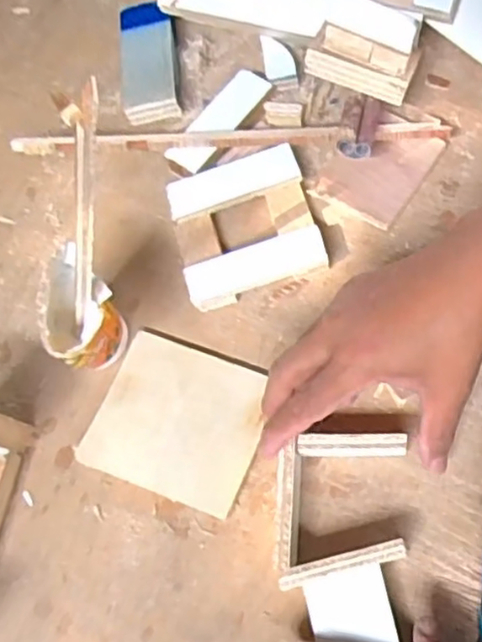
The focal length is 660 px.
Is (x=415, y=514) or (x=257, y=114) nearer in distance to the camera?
(x=415, y=514)

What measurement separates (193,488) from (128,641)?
0.092 meters

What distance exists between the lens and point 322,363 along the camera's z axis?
35.5cm

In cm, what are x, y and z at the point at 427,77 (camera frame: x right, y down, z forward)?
(13.7, -17.4, 47.9)

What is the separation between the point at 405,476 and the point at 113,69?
14.51 inches

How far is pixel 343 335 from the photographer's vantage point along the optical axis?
33.9 centimetres

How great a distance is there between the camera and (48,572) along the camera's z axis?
1.309 ft

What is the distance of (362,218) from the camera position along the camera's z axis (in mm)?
444

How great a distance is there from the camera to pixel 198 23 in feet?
1.682

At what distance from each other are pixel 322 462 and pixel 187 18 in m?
0.327

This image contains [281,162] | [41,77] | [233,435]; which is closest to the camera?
[233,435]

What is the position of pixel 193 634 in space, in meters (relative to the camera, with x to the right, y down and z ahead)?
(-0.026, 0.179, 0.368)

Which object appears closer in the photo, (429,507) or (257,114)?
(429,507)

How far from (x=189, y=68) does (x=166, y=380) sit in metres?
0.236

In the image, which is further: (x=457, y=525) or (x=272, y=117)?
(x=272, y=117)

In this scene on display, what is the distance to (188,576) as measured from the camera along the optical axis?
381 mm

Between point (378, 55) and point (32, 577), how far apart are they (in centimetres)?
38.5

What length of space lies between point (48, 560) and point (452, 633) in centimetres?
23.9

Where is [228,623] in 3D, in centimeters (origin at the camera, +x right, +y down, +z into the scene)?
(-0.6, 17.3, 36.7)

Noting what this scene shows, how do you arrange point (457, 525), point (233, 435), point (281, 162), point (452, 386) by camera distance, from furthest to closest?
1. point (281, 162)
2. point (233, 435)
3. point (457, 525)
4. point (452, 386)

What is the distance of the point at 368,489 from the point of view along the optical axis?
1.245ft

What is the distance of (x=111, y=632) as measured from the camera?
37.7 centimetres

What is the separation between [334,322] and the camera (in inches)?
13.70
